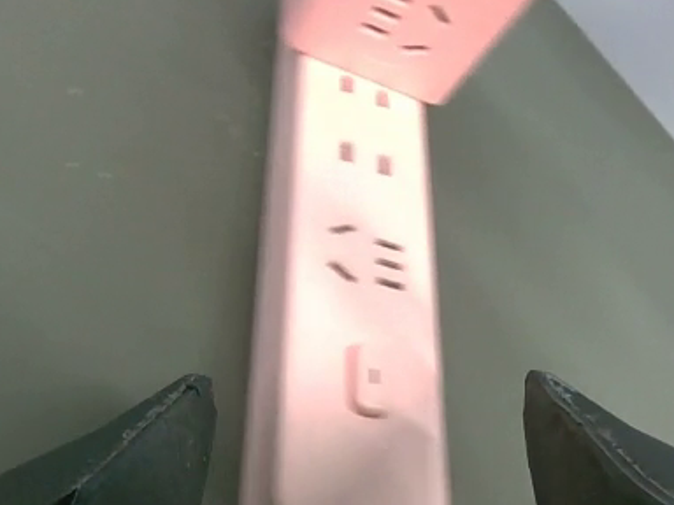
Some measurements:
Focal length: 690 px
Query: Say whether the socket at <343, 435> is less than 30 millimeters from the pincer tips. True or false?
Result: true
